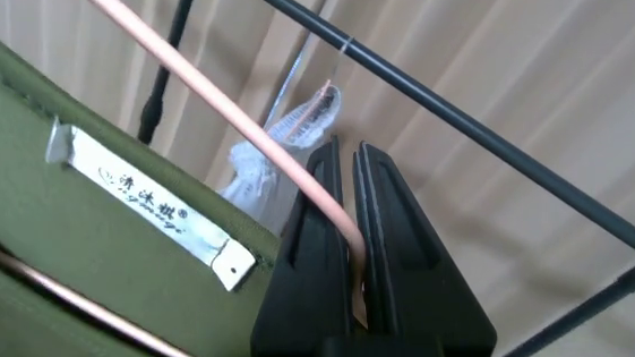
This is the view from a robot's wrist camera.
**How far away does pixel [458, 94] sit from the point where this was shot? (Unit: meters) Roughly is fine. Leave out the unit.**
0.69

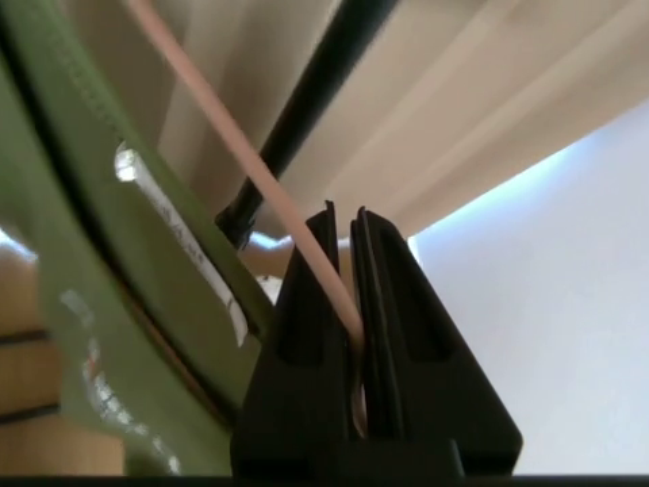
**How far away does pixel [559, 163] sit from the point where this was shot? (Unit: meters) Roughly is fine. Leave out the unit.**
0.93

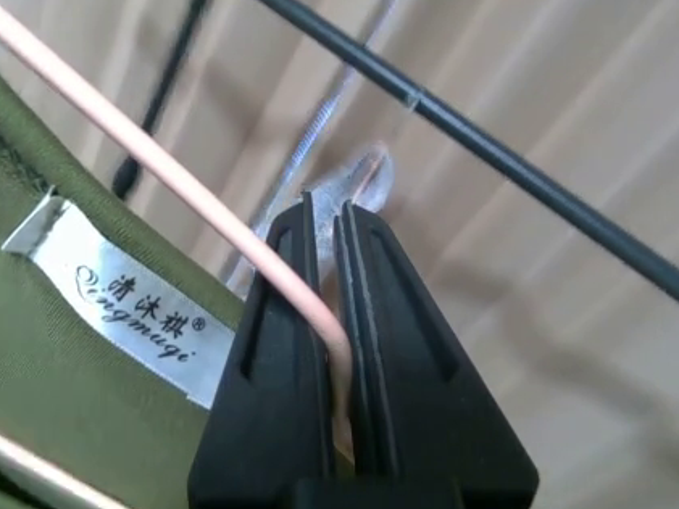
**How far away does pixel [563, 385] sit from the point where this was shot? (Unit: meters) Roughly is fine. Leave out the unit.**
0.85

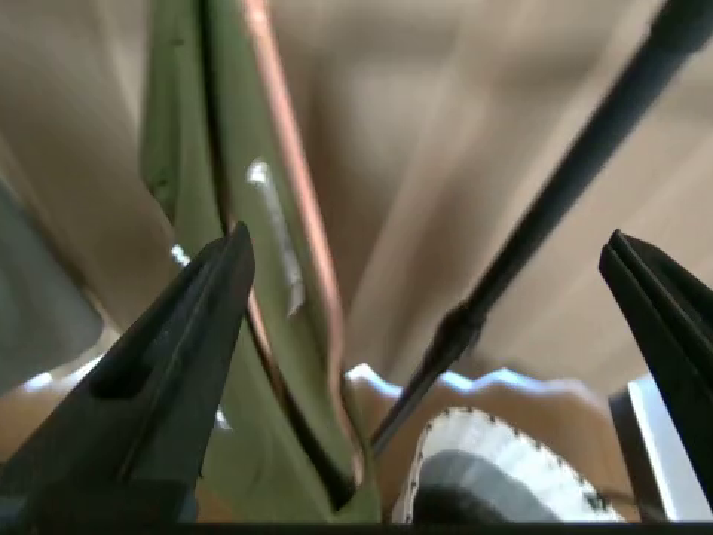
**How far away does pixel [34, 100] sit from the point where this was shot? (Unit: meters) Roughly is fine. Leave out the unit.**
0.53

